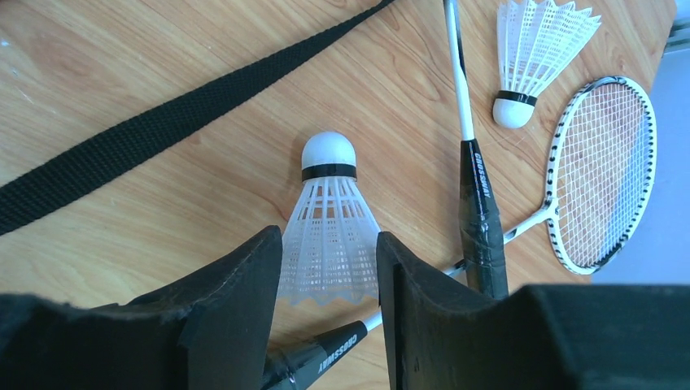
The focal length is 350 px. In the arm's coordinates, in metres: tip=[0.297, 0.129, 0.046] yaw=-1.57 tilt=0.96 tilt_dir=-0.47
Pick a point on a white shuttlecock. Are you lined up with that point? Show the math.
White shuttlecock: at (329, 236)
Where the gripper would land if lowered vertically: (327, 235)
Offset right in the image ≈ 0.000 m
Offset up in the image ≈ 0.000 m
Image right, in the arm's axes = (cos(yaw), sin(yaw)) = (cos(-1.57), sin(-1.57)) = (0.001, -1.000)
Image up, in the arm's axes = (-sin(yaw), cos(yaw)) = (1.000, 0.001)
Move = offset right * image right + offset up * image up = 0.000 * (0.001, -1.000) + 0.000 * (1.000, 0.001) = (0.000, 0.000) m
New position = tip + move = (0.297, 0.129) + (0.000, 0.000) = (0.297, 0.129) m
Length of the move = sqrt(0.000^2 + 0.000^2) = 0.000 m
Lined up (within 0.02 m)? 0.000 < 0.02, so yes
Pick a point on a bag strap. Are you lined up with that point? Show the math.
Bag strap: at (163, 130)
Where the gripper would land if lowered vertically: (327, 235)
Offset right in the image ≈ -0.059 m
Offset up in the image ≈ 0.044 m
Image right, in the arm's axes = (cos(yaw), sin(yaw)) = (cos(-1.57), sin(-1.57)) = (0.001, -1.000)
Image up, in the arm's axes = (-sin(yaw), cos(yaw)) = (1.000, 0.001)
Move = offset right * image right + offset up * image up = -0.059 * (0.001, -1.000) + 0.044 * (1.000, 0.001) = (0.044, 0.059) m
New position = tip + move = (0.297, 0.129) + (0.044, 0.059) = (0.341, 0.188) m
Length of the move = sqrt(0.044^2 + 0.059^2) = 0.074 m
Lined up (within 0.02 m)? 0.074 >= 0.02, so no
